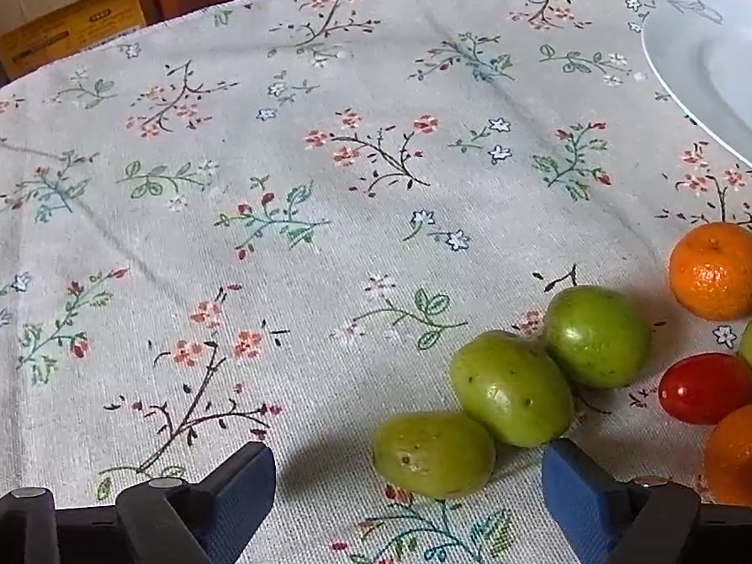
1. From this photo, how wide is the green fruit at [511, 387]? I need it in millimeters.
~25 mm
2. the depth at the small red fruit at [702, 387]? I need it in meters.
~0.161 m
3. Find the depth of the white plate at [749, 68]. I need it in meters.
~0.277 m
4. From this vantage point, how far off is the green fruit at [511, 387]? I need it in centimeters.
~16.0 cm
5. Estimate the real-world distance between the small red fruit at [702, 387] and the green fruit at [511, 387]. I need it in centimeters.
~5.6 cm
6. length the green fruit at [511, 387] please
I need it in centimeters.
~3.6 cm
